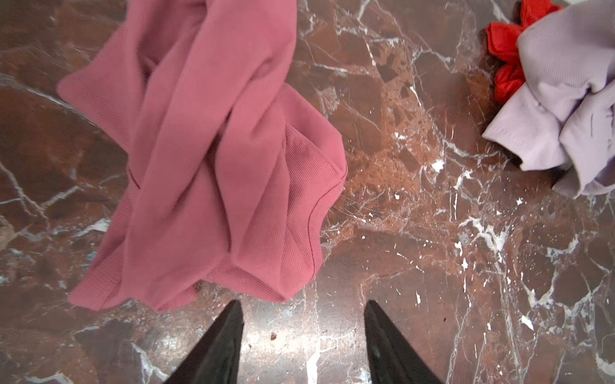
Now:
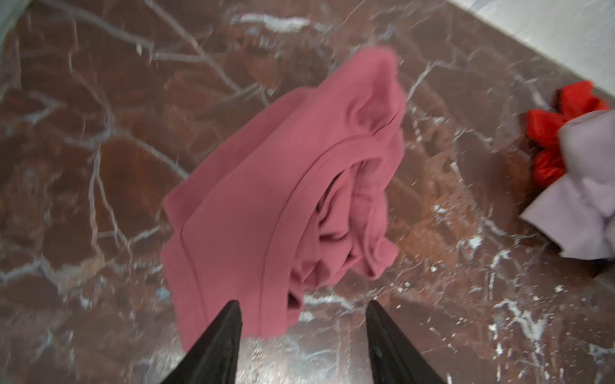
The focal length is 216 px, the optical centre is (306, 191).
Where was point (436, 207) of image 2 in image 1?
[396, 135]
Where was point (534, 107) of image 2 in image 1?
[494, 20]
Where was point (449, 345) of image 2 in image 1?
[416, 266]
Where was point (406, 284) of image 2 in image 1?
[370, 215]
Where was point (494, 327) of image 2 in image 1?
[459, 245]
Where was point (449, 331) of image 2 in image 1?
[416, 254]
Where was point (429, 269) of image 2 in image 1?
[393, 197]
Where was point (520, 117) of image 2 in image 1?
[480, 33]
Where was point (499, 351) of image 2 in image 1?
[464, 266]
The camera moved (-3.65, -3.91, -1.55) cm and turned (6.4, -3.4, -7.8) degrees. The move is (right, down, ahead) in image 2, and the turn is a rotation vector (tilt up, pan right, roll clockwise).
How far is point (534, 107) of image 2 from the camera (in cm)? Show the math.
Same point in image 1: (494, 20)
Lens distortion: small, but non-square pixels can throw off triangulation
Depth by eye ≈ 37.2 cm
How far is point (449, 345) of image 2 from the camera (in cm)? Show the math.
Same point in image 1: (416, 266)
Lens distortion: small, but non-square pixels can throw off triangulation
Depth by eye ≈ 25.3 cm
